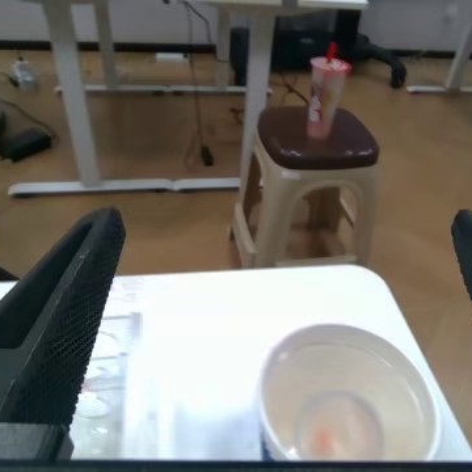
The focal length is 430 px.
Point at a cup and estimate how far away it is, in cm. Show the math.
Pixel: (331, 71)
Edges: (326, 136), (331, 60)
Size in the image = sqrt((331 - 326)^2 + (136 - 60)^2) = 76 px
True size ≈ 17.8 cm
Depth = focal length * true size / size in the image = 430 * 17.8 / 76 = 100.7 cm
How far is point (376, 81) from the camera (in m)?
2.68
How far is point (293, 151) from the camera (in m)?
1.01
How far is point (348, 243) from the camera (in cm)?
147.9
